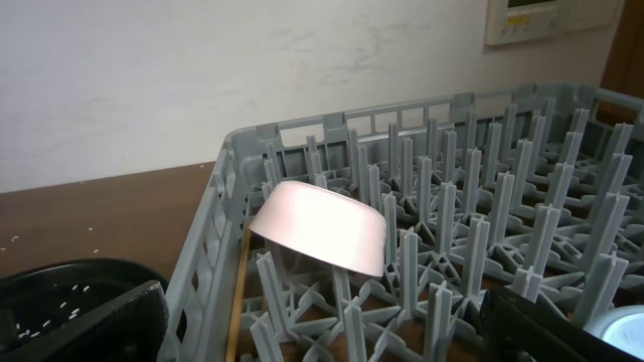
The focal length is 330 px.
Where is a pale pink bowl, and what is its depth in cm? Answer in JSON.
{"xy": [309, 219], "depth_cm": 23.6}
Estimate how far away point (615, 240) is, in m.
0.30
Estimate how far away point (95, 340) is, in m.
0.07
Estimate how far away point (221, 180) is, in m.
0.35
